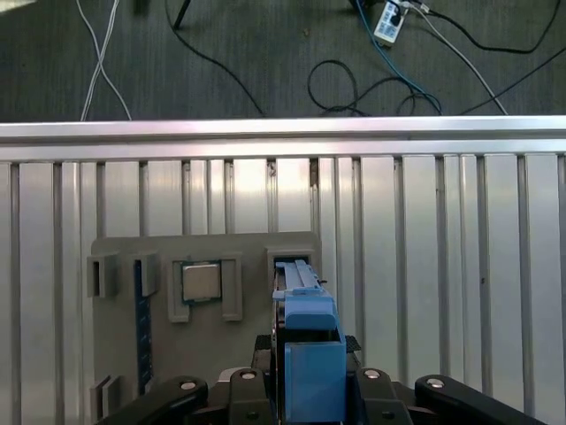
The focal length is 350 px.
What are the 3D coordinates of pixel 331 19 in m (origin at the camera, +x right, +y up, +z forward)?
(0.171, 0.669, 1.181)

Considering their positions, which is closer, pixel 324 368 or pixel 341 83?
pixel 324 368

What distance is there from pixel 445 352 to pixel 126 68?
1.247 meters

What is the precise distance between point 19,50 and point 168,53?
19.80 inches

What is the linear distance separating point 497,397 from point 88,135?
1.498ft

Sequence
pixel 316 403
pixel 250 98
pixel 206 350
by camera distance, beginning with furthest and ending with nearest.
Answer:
pixel 250 98 > pixel 206 350 > pixel 316 403

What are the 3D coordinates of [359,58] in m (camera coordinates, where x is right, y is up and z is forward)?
(0.266, 0.533, 1.183)

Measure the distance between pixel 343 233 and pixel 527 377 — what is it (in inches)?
8.83

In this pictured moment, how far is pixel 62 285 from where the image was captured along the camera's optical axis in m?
0.327

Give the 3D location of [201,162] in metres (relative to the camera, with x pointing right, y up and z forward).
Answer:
(-0.075, 0.051, 0.329)

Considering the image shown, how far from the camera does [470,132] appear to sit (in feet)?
1.095

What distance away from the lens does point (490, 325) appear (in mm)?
331

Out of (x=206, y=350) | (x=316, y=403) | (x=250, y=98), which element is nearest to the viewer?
(x=316, y=403)

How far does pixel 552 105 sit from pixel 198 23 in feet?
4.105

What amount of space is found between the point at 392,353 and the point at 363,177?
0.168m

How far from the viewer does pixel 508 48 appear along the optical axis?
1.208 metres

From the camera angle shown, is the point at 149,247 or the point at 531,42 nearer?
the point at 149,247

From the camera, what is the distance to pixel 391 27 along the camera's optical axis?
1166 millimetres

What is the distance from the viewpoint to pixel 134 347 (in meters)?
0.292

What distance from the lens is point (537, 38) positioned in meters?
1.213

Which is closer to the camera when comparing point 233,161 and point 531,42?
point 233,161

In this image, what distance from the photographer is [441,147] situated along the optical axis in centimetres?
33.2

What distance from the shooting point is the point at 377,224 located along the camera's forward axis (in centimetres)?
33.1
